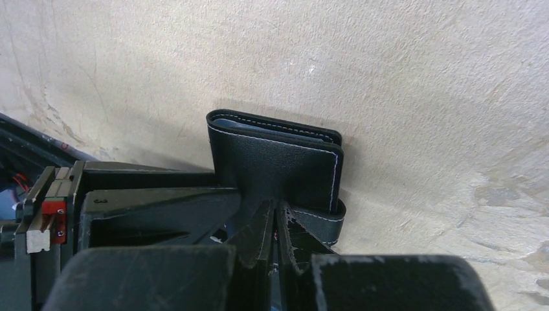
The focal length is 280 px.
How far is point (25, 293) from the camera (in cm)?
10.7
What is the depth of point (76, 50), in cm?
18.5
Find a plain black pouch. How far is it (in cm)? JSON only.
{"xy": [277, 155], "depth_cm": 14.5}
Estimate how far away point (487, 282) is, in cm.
15.2
